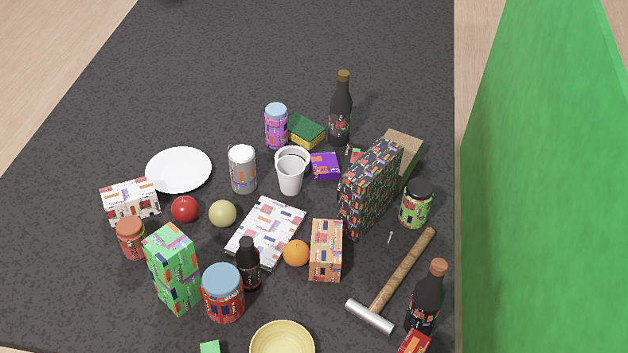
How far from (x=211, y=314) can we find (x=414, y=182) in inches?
21.53

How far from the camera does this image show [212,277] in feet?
3.576

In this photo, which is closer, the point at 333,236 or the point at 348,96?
the point at 333,236

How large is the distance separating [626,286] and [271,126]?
0.885 metres

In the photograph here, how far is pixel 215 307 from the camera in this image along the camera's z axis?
1.098m

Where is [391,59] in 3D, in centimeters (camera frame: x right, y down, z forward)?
(25.7, -39.2, 183.7)

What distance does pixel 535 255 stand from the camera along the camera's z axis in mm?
1414

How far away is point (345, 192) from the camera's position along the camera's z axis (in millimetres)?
1211

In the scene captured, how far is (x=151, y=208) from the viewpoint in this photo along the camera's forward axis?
1328 mm

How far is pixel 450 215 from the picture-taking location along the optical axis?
1.378 meters

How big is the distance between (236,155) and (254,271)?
12.33 inches

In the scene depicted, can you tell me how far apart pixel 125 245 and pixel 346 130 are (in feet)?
2.131

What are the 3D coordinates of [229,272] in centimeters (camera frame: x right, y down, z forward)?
(-17.1, 19.4, 110.0)

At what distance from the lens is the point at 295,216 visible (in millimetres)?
1336

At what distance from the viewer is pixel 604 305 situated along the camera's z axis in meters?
0.994

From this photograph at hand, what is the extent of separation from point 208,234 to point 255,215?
0.397 ft

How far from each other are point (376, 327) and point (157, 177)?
2.247ft

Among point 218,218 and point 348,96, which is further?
point 348,96

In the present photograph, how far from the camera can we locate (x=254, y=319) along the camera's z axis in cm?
116.1

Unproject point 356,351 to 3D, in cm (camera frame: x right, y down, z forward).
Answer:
(8.8, 35.9, 112.0)
